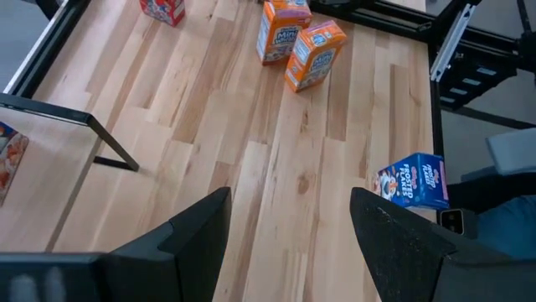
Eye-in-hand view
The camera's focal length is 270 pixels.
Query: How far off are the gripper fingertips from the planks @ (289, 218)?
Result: 13.7 in.
